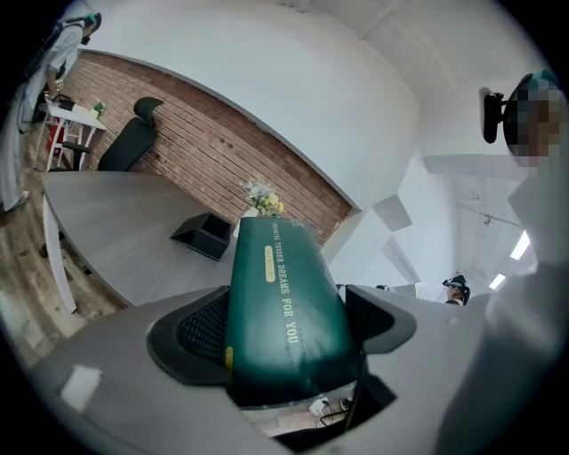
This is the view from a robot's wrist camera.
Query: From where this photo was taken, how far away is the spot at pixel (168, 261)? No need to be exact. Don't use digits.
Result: Thirty-one centimetres
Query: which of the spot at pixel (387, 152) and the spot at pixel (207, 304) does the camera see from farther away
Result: The spot at pixel (387, 152)
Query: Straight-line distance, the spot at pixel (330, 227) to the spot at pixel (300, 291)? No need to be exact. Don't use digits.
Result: One hundred three centimetres
